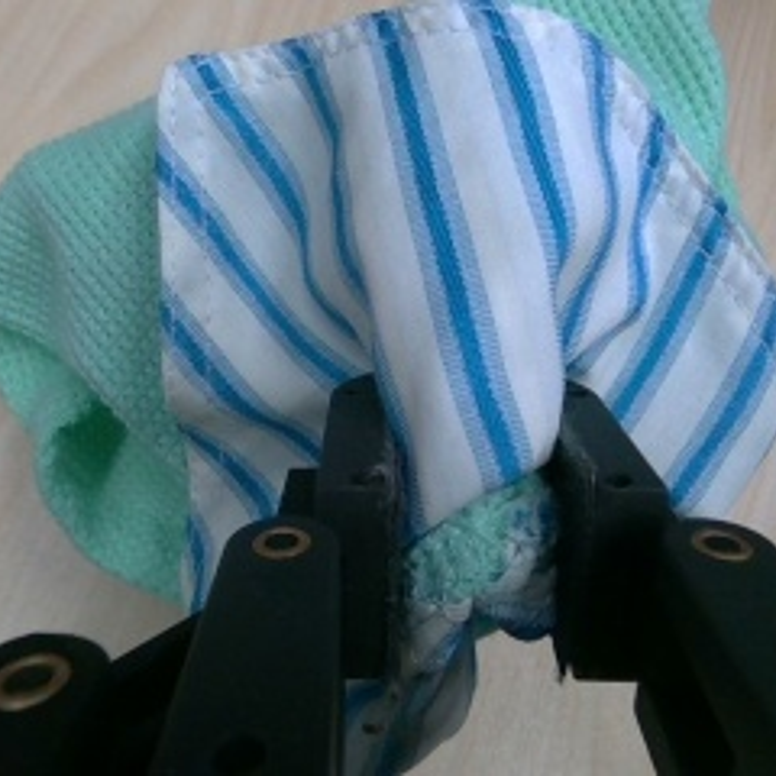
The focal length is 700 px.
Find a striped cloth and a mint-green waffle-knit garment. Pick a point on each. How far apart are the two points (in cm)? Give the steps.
Striped cloth: pixel (451, 227), depth: about 8.5 cm
Mint-green waffle-knit garment: pixel (82, 244), depth: about 11.0 cm
Offset across the image: about 5.6 cm
Depth offset = 11.0 - 8.5 = 2.5 cm
Total distance = sqrt(offset across the image^2 + depth offset^2) = sqrt(5.6^2 + 2.5^2) = 6.1 cm
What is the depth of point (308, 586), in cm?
6.5
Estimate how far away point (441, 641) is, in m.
0.086
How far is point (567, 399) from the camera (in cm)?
9.6
